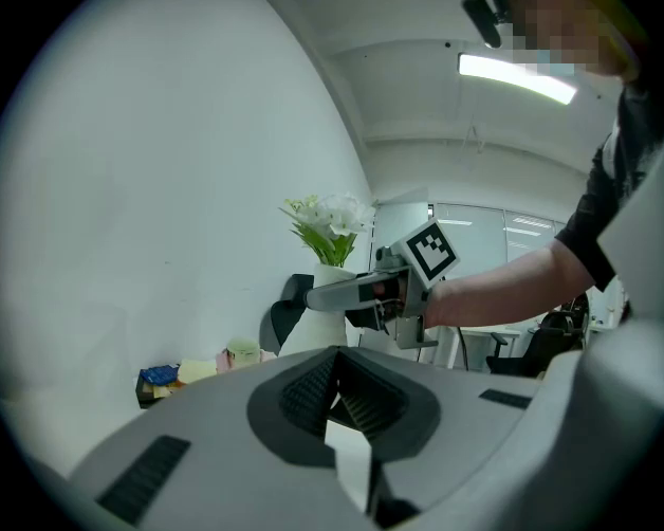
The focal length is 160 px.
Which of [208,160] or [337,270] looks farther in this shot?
[208,160]

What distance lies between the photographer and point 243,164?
1.592ft

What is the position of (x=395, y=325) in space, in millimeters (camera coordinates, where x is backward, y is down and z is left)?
(-192, 78, -83)

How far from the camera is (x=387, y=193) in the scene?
2248mm

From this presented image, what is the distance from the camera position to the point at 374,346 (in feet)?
6.959

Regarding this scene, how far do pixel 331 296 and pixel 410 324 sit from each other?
0.112 meters

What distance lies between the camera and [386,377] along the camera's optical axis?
64 millimetres

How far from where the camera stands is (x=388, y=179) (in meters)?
2.251

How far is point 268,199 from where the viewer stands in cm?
62.0

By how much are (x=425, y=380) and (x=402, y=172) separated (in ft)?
9.198

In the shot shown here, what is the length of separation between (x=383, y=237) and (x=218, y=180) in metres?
2.166

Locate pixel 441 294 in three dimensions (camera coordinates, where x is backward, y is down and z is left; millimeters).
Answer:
(-210, 44, -165)

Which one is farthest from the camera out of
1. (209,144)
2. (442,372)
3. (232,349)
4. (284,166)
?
(284,166)

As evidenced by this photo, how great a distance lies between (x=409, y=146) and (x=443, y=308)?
302.0 cm

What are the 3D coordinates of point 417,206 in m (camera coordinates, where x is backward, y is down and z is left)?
(-2.098, -0.867, -1.246)

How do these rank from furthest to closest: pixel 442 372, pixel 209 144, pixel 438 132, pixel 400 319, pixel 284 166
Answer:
1. pixel 438 132
2. pixel 284 166
3. pixel 209 144
4. pixel 400 319
5. pixel 442 372

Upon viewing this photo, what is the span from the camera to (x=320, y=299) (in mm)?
178

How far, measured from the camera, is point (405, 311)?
17.0 cm

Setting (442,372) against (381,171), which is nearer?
(442,372)

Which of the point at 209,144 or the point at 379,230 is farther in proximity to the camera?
the point at 379,230

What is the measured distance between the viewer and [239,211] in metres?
0.508

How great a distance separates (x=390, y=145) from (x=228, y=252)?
298.8 cm

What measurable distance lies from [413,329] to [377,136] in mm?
2860
